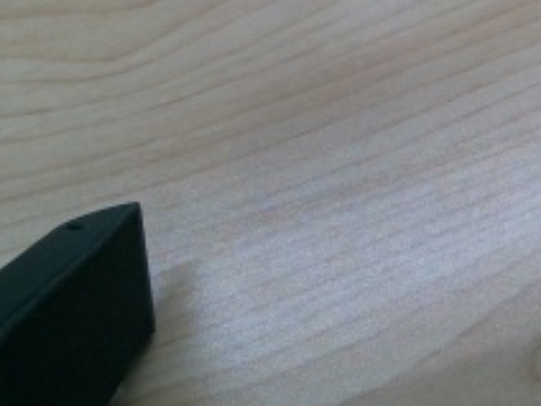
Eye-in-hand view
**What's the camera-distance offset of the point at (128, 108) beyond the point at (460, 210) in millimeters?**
About 21 mm

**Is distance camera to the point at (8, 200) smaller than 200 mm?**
Yes

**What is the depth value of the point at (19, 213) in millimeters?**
About 115 mm

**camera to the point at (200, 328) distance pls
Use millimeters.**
About 99 mm

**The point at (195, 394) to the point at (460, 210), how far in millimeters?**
About 57 mm

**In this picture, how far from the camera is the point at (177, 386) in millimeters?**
About 96 mm

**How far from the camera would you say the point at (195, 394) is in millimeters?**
About 94 mm

